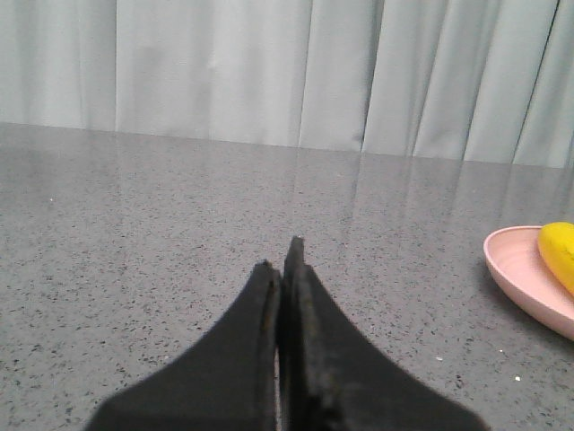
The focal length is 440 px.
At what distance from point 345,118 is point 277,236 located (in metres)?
0.418

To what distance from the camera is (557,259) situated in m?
0.355

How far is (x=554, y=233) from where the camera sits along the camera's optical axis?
374mm

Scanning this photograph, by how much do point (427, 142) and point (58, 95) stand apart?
647 millimetres

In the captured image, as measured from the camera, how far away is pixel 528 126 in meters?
0.802

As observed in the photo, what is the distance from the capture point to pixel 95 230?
39.5 centimetres

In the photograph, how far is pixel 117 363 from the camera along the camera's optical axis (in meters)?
0.241

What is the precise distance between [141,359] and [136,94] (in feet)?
1.953

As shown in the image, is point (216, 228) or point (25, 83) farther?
point (25, 83)

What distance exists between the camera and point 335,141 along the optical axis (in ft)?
2.599

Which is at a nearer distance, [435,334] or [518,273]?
[435,334]

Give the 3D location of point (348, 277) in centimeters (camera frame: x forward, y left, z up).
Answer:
(35.2, -4.9, -6.6)

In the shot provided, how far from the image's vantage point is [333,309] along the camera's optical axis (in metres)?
0.088

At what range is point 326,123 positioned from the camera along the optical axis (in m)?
0.780

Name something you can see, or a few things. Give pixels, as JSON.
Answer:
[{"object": "plate", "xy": [520, 278]}]

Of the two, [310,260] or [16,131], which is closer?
[310,260]

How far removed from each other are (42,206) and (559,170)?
0.823m

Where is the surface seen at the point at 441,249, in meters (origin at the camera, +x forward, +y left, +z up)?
(0.422, -0.147, -0.051)
